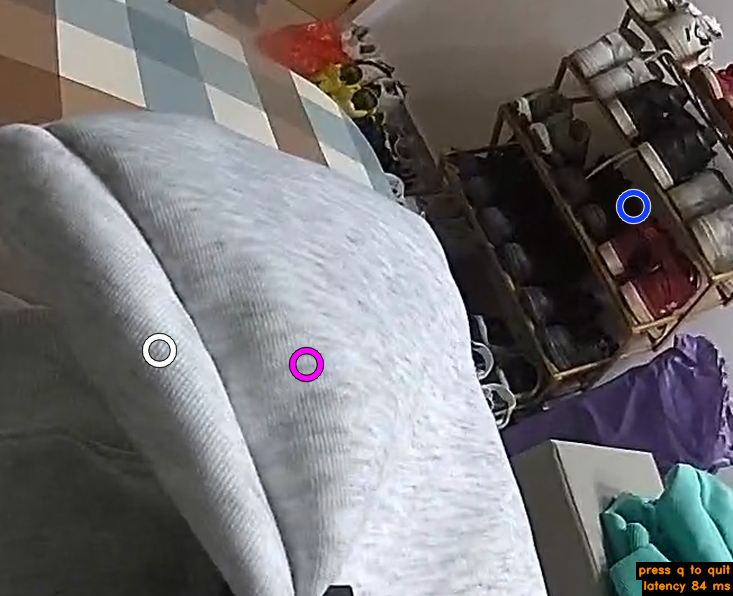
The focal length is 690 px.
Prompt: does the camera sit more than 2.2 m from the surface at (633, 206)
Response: nope

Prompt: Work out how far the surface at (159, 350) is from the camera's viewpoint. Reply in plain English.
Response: From the look of it, the surface at (159, 350) is 0.11 m from the camera.

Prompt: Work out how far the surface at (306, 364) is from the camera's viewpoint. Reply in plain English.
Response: The surface at (306, 364) is at a depth of 0.14 m.

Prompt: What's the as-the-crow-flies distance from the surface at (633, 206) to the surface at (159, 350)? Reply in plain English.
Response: distance from the surface at (633, 206) to the surface at (159, 350) is roughly 1.59 m

